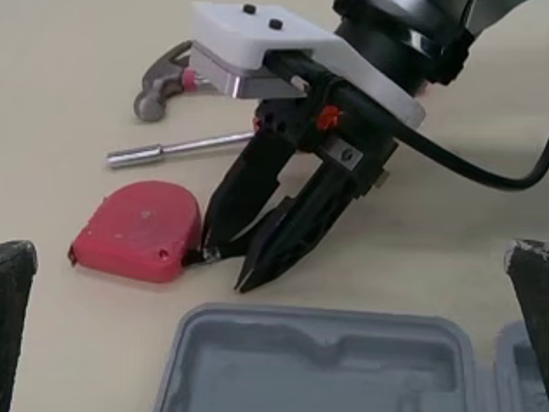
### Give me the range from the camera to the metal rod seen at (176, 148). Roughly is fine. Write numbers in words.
sixteen inches

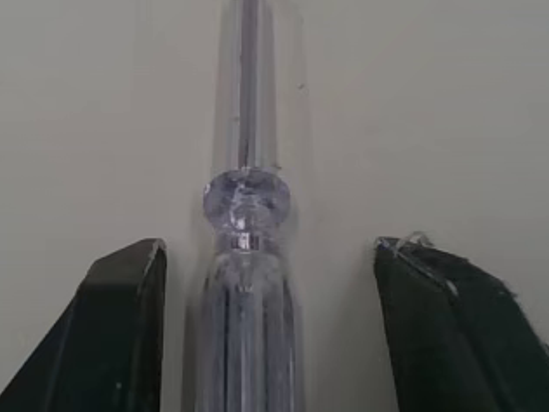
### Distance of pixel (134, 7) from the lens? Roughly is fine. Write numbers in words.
five inches

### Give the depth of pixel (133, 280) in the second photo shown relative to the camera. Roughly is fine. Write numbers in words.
three inches

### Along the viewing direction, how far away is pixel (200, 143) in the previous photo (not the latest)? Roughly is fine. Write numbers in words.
sixteen inches

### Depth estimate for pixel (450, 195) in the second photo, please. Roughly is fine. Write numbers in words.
four inches

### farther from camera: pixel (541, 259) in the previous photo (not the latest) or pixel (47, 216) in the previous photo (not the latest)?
pixel (47, 216) in the previous photo (not the latest)

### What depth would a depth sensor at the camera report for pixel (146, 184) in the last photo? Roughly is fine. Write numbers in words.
four inches

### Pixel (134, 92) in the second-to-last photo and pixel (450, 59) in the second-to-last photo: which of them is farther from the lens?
pixel (134, 92) in the second-to-last photo

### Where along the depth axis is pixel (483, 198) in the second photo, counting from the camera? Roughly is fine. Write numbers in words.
four inches

